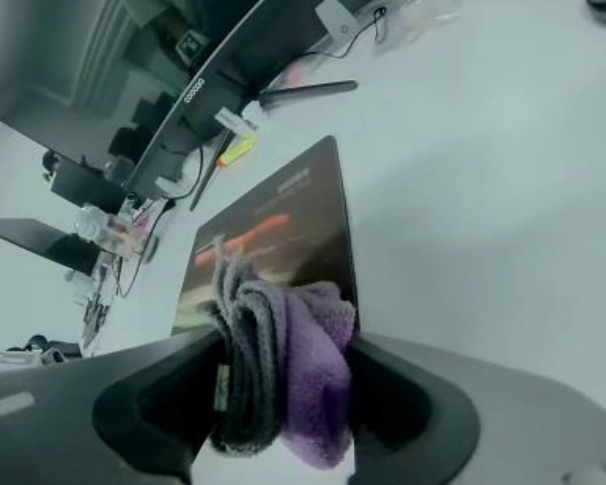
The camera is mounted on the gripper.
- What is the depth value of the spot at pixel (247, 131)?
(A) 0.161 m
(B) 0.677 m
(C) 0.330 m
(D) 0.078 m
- C
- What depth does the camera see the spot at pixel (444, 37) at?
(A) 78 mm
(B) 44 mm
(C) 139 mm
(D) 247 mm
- C
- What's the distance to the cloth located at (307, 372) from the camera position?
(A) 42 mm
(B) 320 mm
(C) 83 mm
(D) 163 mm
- C
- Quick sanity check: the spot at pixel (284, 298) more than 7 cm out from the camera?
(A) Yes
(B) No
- A
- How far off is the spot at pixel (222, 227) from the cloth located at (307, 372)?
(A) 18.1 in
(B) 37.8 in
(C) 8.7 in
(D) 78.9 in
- C
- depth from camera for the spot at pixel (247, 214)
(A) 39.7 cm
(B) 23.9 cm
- B
